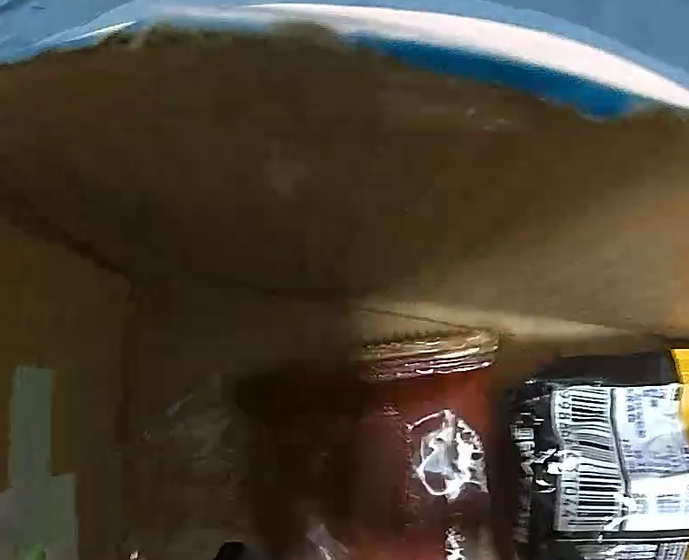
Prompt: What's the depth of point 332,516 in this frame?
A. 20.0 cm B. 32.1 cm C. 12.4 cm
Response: C

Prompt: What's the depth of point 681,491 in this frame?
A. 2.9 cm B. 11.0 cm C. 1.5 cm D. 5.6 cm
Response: B

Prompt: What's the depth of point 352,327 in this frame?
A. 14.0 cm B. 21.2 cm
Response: A

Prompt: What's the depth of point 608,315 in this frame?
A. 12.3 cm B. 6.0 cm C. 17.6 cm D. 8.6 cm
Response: A

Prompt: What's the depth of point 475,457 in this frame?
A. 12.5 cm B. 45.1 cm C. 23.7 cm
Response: A

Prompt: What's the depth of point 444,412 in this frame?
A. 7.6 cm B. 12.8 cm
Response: B

